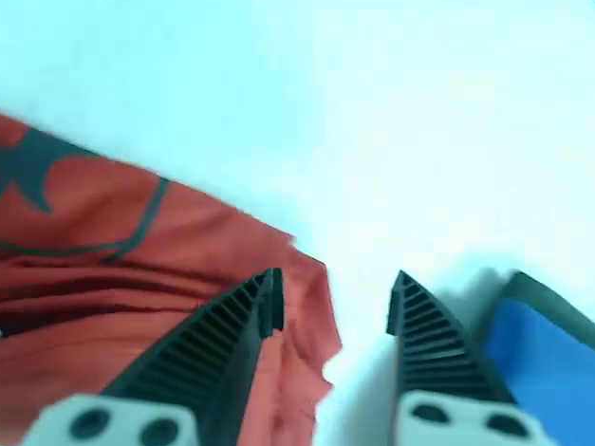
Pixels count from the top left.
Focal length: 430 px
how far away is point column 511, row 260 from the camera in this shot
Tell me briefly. It's 211 millimeters away.
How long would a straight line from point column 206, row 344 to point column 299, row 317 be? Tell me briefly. Somewhere around 95 millimeters.
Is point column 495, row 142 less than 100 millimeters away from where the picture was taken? No.
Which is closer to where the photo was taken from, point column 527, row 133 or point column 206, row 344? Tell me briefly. Should be point column 206, row 344.
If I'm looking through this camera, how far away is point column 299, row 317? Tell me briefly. 189 millimeters from the camera.
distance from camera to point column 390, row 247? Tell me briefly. Point column 390, row 247 sits about 197 millimeters away.
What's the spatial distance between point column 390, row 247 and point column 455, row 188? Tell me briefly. Estimated: 43 millimeters.
